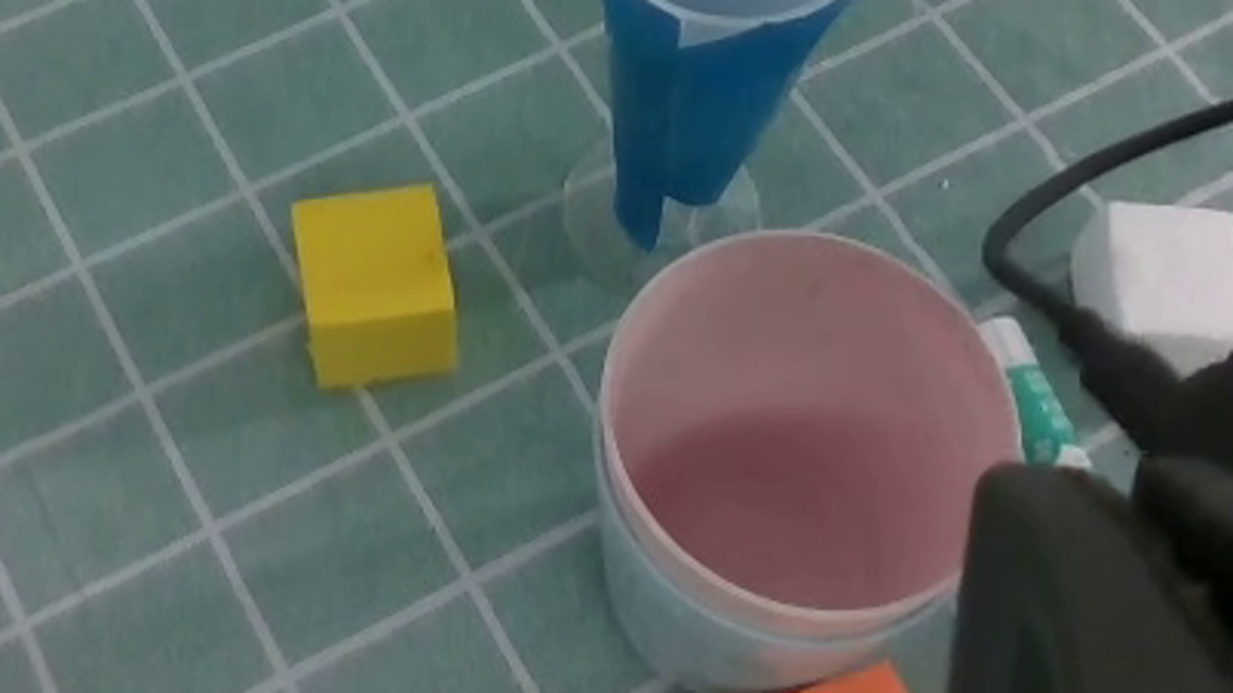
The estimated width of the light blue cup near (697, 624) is 8.0 cm.
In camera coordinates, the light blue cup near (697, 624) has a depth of 36.2 cm.
